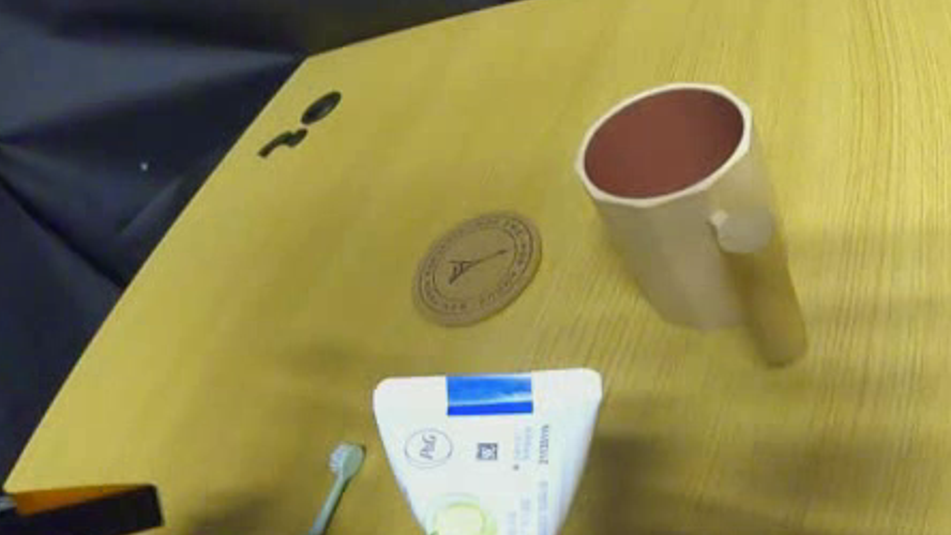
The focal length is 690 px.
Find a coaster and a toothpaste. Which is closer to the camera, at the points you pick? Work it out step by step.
Coaster: pixel (474, 270), depth ≈ 43.5 cm
Toothpaste: pixel (487, 493), depth ≈ 13.6 cm
Depths: 13.6 < 43.5
Answer: toothpaste
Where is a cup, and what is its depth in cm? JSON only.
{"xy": [671, 206], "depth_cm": 26.0}
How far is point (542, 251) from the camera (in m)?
0.417
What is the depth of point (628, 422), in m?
0.304
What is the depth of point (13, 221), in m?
0.914
